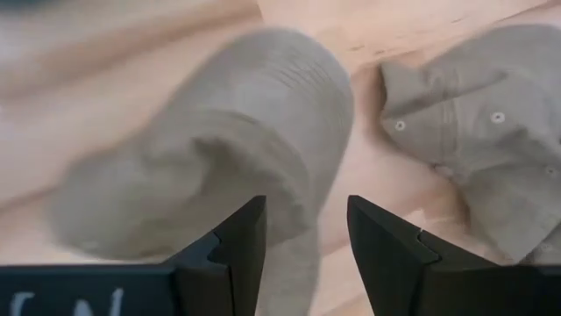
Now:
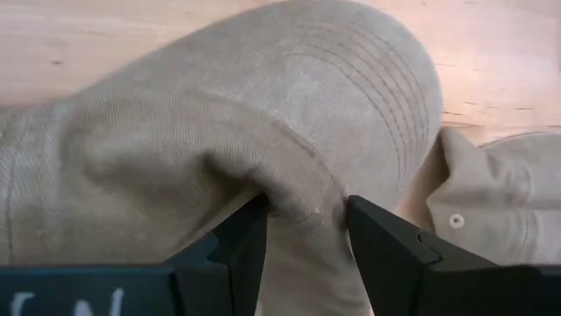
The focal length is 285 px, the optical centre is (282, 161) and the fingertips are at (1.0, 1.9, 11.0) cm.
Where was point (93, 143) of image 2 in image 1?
[153, 150]
